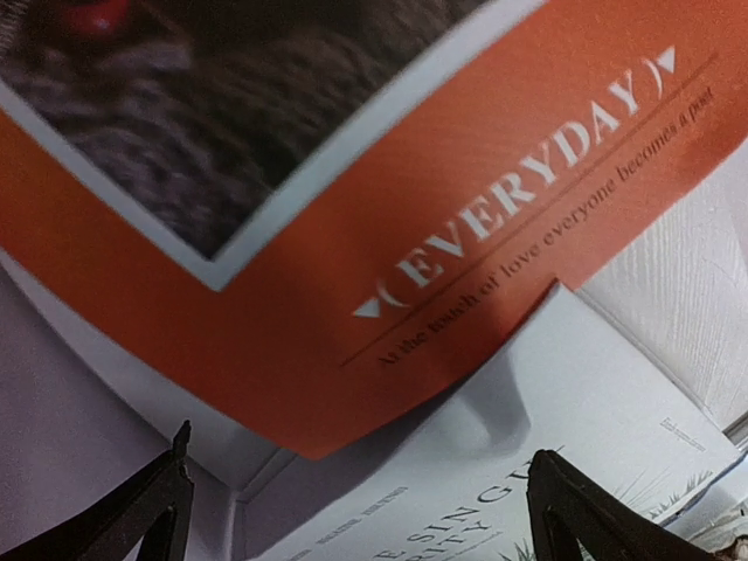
What is the fingertip distance to the white plant-cover book near (433, 491)? Give it in mm.
Measured from the fingertips, the white plant-cover book near (433, 491) is 29 mm away.

In the image from the wrist camera, what shift lines the gripper up on the orange book near (312, 215)? Give it in mm.
You point straight at the orange book near (312, 215) after moving 8 mm to the left and 69 mm up.

